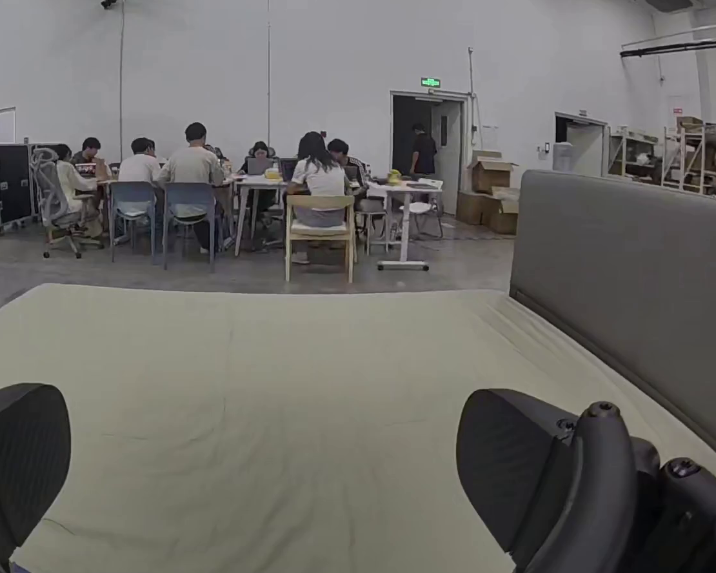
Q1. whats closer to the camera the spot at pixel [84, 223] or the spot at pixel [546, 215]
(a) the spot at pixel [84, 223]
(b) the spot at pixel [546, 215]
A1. b

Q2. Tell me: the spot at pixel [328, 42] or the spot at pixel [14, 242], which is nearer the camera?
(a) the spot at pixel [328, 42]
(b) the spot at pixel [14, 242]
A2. b

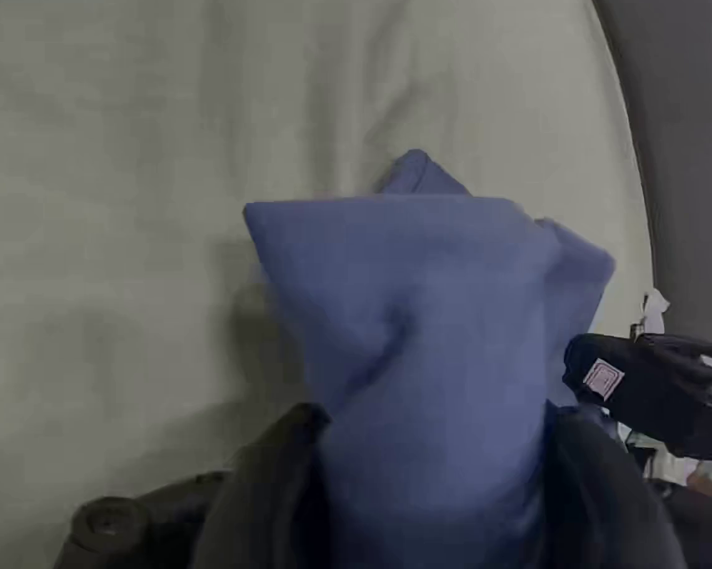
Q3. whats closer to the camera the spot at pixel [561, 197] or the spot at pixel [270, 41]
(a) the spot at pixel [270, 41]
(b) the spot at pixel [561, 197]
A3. a

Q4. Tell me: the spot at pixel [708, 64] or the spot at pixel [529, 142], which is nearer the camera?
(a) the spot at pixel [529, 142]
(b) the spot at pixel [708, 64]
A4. a

